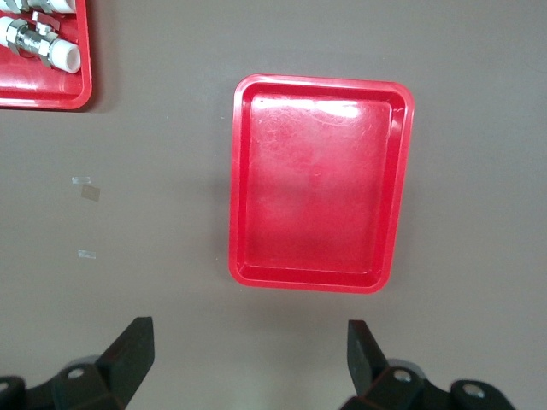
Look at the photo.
camera range to the surface at [323, 79] = 475 mm.
camera range to the surface at [285, 231] = 552 mm.
camera range to the surface at [81, 195] = 550 mm.
camera range to the surface at [149, 374] = 626 mm.
camera range to the surface at [208, 397] = 634 mm.
camera range to the surface at [428, 34] = 480 mm.
